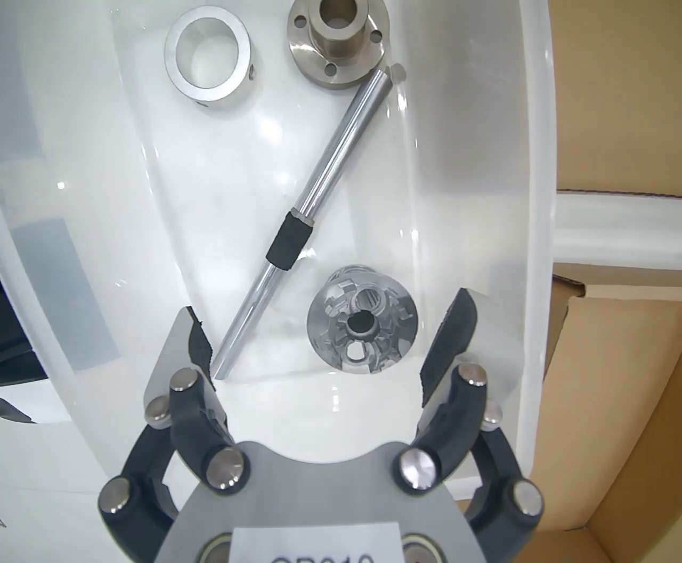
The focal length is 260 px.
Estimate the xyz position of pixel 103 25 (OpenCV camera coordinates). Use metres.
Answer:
(-0.150, -0.164, 0.141)

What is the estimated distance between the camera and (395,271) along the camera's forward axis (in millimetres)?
188

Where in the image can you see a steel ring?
(208, 58)

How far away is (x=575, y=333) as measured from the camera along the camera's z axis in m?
0.19

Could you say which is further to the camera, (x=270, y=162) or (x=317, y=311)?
(x=270, y=162)

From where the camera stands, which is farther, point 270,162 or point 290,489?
point 270,162

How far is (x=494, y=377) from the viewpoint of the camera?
7.7cm

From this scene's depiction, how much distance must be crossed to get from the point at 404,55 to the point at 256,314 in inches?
7.74

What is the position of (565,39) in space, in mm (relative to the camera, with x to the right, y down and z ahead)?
(146, -151, 139)

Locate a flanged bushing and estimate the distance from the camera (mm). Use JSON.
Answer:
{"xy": [335, 41], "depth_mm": 126}

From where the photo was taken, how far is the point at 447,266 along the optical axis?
18.2 cm

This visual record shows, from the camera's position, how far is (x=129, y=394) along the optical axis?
0.728ft

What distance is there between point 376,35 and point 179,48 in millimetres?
115

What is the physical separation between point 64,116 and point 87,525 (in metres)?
0.51

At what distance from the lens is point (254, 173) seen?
0.17m

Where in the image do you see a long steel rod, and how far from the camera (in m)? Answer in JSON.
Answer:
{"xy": [321, 176], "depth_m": 0.164}

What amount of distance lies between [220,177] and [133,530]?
6.87 inches

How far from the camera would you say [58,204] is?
0.567 ft

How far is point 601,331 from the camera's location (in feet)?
0.63

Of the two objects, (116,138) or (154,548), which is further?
(116,138)

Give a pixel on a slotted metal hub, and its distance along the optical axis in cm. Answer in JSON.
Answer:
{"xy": [363, 326], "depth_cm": 13.9}
